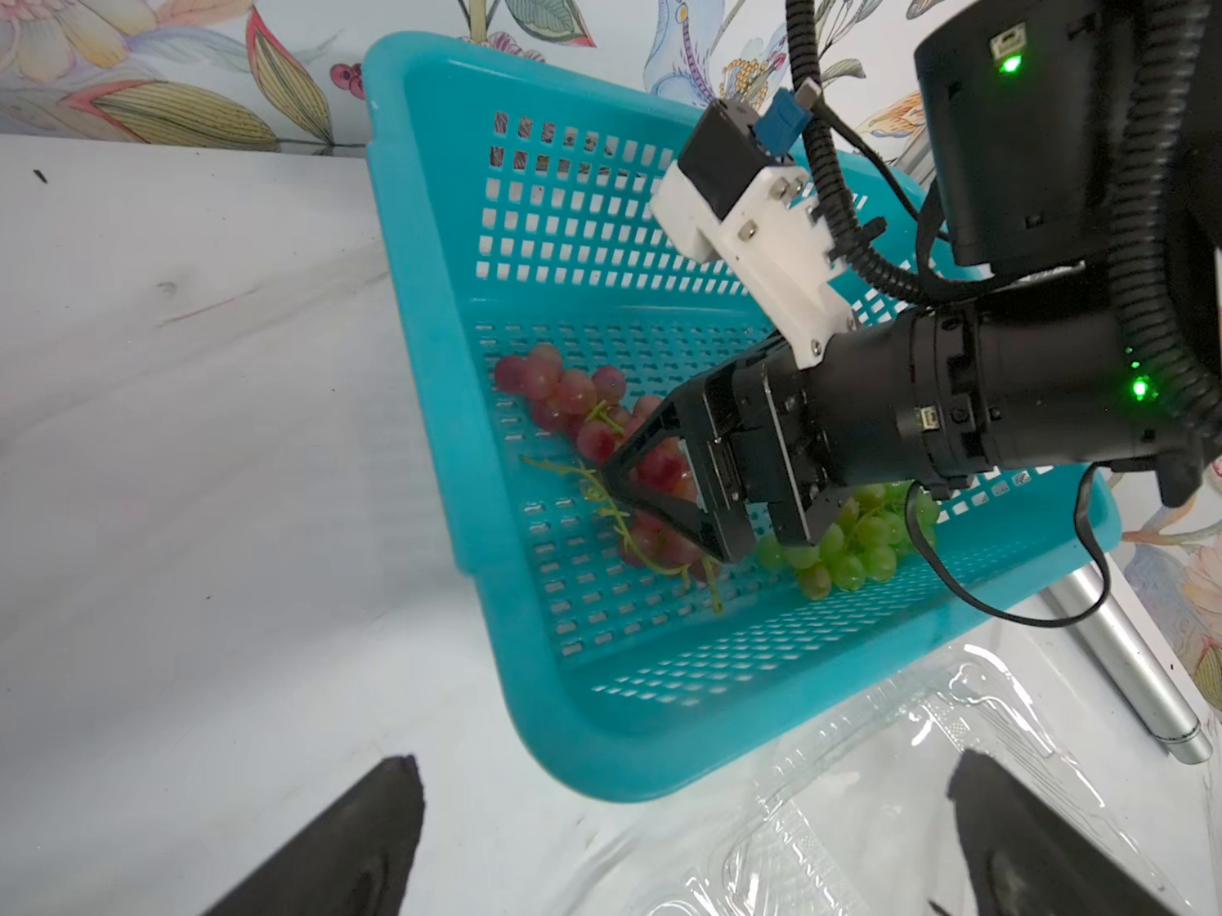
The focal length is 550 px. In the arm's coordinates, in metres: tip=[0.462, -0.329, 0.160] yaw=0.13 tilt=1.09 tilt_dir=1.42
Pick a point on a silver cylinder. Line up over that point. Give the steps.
Silver cylinder: at (1108, 635)
Spot straight below the gripper: (606, 802)
Error right in the image ≈ 0.408 m
Error up in the image ≈ 0.112 m
Image right, in the arm's axes = (cos(yaw), sin(yaw)) = (cos(0.13), sin(0.13)) = (0.992, 0.130)
Image up, in the arm's axes = (-sin(yaw), cos(yaw)) = (-0.130, 0.992)
Move = error right × image right + error up × image up = 0.408 × (0.992, 0.130) + 0.112 × (-0.130, 0.992) = (0.390, 0.164) m
New position = tip + move = (0.462, -0.329) + (0.390, 0.164) = (0.852, -0.165) m
Distance to move = √(0.390² + 0.164²) = 0.423 m
Already lined up (within 0.02 m)? 0.423 ≥ 0.02, so no
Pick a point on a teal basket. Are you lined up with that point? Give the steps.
Teal basket: at (520, 158)
Spot straight below the gripper: (606, 802)
Error right in the image ≈ -0.053 m
Error up in the image ≈ 0.238 m
Image right, in the arm's axes = (cos(yaw), sin(yaw)) = (cos(0.13), sin(0.13)) = (0.992, 0.130)
Image up, in the arm's axes = (-sin(yaw), cos(yaw)) = (-0.130, 0.992)
Move = error right × image right + error up × image up = -0.053 × (0.992, 0.130) + 0.238 × (-0.130, 0.992) = (-0.084, 0.229) m
New position = tip + move = (0.462, -0.329) + (-0.084, 0.229) = (0.378, -0.100) m
Distance to move = √((-0.084)² + 0.229²) = 0.244 m
Lined up (within 0.02 m)? 0.244 ≥ 0.02, so no
